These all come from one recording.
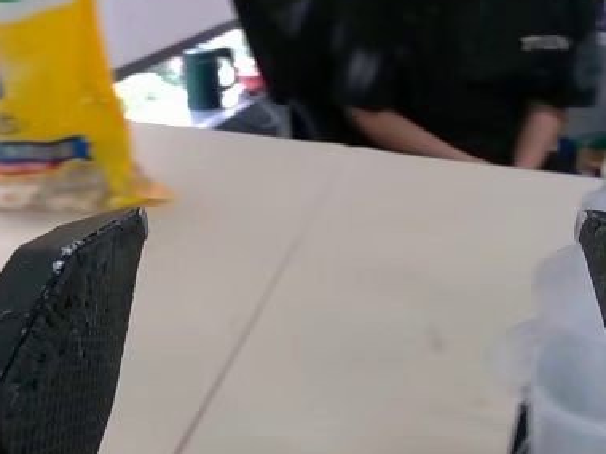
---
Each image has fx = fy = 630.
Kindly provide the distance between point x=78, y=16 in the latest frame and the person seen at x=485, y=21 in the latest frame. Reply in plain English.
0.691 meters or so.
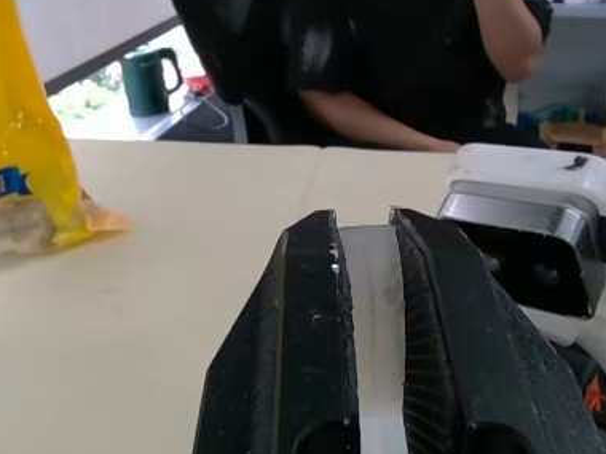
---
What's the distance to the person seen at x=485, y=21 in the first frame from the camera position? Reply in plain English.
About 1.005 meters from the camera.
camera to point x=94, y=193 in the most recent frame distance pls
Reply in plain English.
Around 0.642 meters.
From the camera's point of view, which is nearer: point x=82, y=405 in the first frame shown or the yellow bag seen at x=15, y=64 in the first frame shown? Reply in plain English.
That's point x=82, y=405 in the first frame shown.
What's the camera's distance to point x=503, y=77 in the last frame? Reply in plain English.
Looks like 1.038 meters.
